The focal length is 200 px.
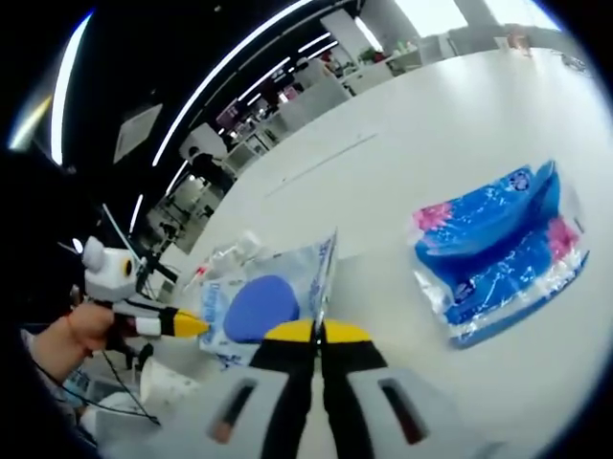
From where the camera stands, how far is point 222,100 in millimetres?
4392

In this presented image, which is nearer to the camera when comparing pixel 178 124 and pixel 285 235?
pixel 285 235

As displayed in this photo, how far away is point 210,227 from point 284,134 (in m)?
2.060

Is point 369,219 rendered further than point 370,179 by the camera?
No

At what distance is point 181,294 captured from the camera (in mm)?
453

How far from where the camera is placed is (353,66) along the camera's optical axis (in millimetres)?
3686

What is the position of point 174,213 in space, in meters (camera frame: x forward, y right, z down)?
(4.839, -4.156, -0.549)

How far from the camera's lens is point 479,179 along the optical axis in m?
0.140

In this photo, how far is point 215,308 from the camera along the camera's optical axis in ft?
0.758

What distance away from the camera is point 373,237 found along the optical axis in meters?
0.186

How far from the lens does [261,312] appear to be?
0.587 feet

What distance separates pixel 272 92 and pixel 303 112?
2136 millimetres

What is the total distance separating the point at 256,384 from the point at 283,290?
129 mm

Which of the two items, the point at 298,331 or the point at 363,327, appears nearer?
the point at 298,331

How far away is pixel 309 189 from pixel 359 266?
0.668 feet

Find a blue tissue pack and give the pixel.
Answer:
(500, 251)

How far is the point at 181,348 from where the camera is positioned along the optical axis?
0.890 ft

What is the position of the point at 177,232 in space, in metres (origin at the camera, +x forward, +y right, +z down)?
(4.815, -3.998, 0.015)
